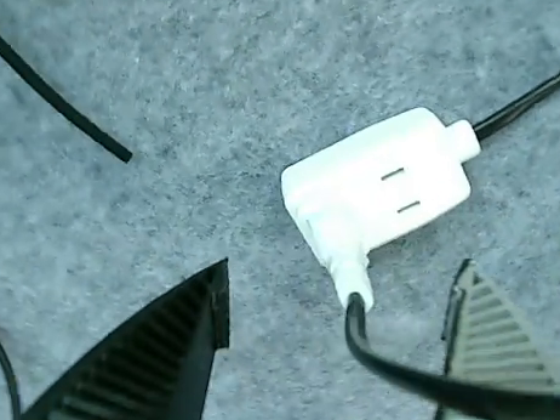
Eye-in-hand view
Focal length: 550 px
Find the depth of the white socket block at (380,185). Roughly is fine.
15 cm.
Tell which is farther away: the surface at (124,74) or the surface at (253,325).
The surface at (253,325).
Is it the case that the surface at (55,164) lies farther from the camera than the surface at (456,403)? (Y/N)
Y.
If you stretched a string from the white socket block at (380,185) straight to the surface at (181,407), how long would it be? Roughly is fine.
8 cm.
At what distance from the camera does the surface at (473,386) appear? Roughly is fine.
8 cm.
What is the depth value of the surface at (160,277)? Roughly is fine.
19 cm.
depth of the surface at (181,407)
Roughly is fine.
9 cm.
